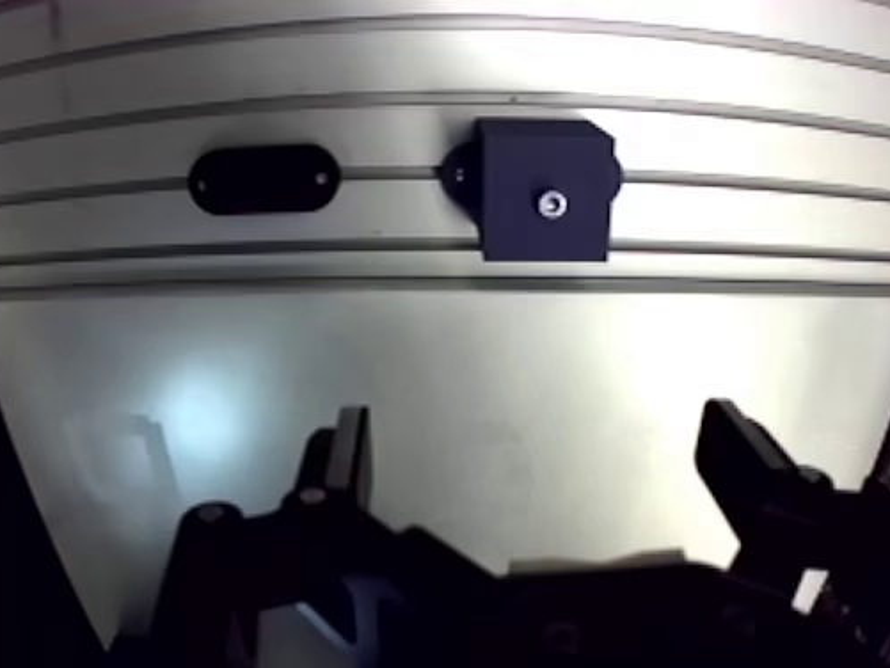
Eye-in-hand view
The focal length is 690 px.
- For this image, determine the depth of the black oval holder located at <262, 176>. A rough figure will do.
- 43 centimeters
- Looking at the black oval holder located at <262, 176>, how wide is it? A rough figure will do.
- 5 centimeters
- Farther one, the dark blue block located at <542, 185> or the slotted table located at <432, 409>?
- the slotted table
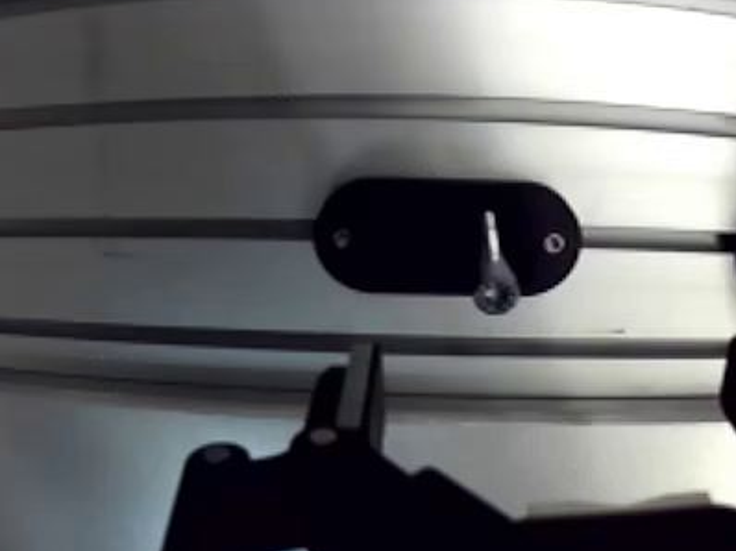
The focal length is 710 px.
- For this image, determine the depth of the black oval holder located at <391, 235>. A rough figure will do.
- 27 centimeters
